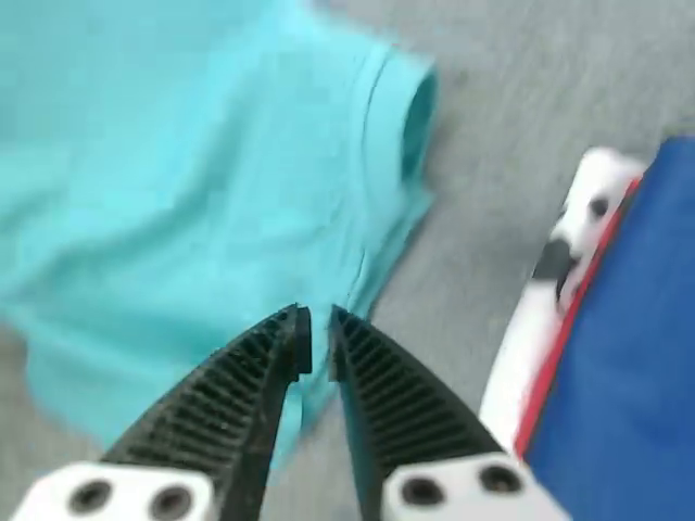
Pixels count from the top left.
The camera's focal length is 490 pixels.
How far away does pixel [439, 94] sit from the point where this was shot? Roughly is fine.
0.21 metres
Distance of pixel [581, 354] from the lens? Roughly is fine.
0.16 metres
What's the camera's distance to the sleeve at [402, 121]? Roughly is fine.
0.19 metres
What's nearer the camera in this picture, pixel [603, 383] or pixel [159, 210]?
pixel [603, 383]
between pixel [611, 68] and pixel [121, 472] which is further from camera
pixel [611, 68]
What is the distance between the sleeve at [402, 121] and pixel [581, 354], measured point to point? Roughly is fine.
0.11 metres
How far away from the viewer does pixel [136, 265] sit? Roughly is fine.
0.21 metres
